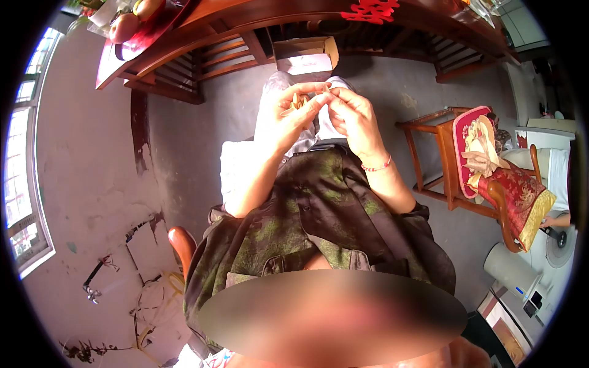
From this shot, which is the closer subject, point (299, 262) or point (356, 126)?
point (299, 262)

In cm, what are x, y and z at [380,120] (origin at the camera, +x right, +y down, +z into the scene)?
(48.7, -35.3, 96.2)

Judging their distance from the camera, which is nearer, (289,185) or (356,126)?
(356,126)

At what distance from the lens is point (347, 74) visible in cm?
90.5

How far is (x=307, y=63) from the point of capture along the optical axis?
732 mm

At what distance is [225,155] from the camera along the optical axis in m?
0.63

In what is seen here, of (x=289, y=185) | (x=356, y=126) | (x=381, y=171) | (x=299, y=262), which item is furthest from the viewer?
(x=289, y=185)

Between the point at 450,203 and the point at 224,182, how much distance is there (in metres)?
0.96

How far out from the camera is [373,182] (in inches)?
12.81

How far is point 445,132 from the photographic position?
0.57m

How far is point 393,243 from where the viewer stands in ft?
0.72

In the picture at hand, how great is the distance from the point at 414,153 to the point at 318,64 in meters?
0.68

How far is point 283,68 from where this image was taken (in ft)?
2.40

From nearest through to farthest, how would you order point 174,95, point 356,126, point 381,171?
point 356,126
point 381,171
point 174,95

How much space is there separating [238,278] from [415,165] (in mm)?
1027

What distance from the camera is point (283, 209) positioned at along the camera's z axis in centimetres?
31.8

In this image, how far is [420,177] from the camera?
90.3cm

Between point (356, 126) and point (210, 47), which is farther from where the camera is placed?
point (210, 47)

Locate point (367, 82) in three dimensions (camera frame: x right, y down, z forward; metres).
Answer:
(0.417, -0.572, 0.919)

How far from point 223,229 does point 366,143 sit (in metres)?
0.28

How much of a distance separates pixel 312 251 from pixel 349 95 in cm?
22.9

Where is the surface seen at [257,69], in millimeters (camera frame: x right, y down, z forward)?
(-230, -681, 989)

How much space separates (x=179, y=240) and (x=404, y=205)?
1.635 feet
